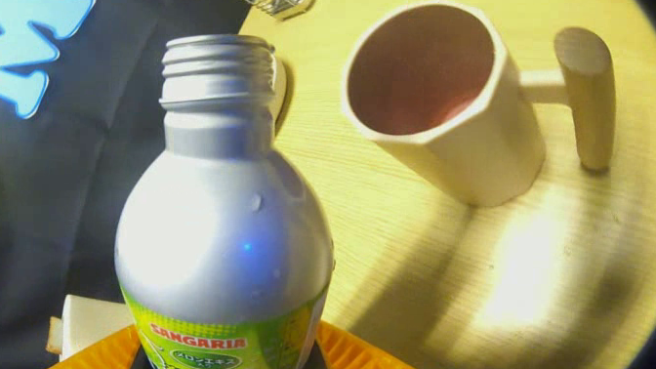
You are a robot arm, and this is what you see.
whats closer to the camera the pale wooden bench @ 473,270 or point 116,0 the pale wooden bench @ 473,270
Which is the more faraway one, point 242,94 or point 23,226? point 23,226
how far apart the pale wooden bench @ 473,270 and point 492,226 0.035 m
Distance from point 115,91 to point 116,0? 0.255 m
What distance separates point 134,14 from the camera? 0.505 m
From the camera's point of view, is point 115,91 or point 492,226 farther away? point 115,91
